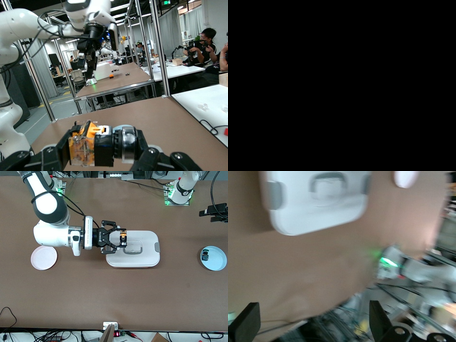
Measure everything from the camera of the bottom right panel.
Up or down from the gripper's aim in the wrist cam: how far to the box located at (316, 184)? [m]
=> In gripper coordinates, the vertical delta from the gripper's pointing axis to the box located at (316, 184) is 0.166 metres up.
How far must the end effector move forward until its tips are level with the box located at (316, 184)? [m]
=> The gripper's remaining advance to be level with the box located at (316, 184) is 0.353 metres.
